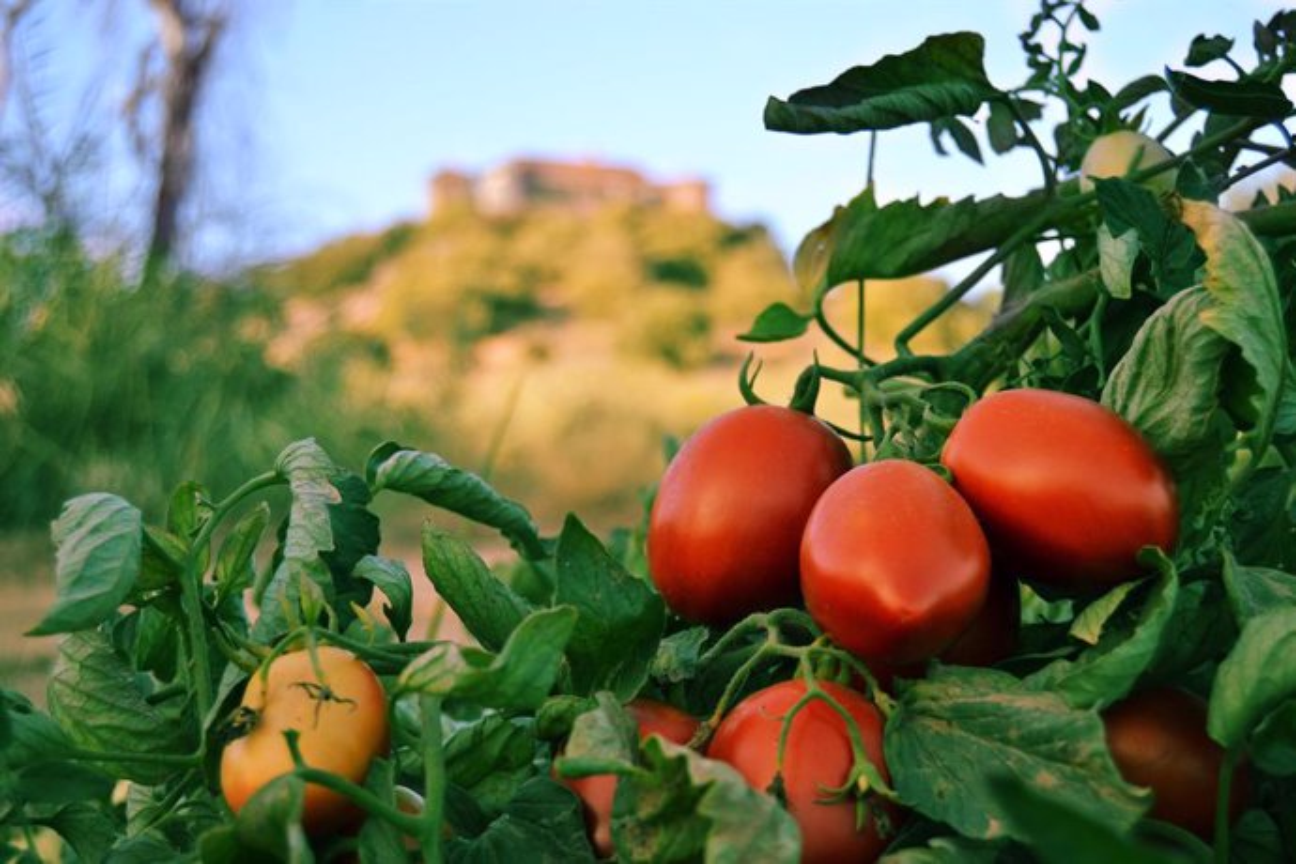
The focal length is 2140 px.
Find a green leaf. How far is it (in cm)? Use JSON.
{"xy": [994, 744], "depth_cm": 62.3}
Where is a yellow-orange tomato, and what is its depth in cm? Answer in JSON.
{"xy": [320, 727], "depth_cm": 61.8}
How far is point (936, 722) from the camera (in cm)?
63.5
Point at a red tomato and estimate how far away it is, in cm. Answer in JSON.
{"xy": [1062, 487], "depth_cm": 66.1}
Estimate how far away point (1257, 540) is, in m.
0.807
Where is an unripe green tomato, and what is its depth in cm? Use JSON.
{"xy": [1126, 160], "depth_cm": 86.2}
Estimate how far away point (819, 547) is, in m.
0.660
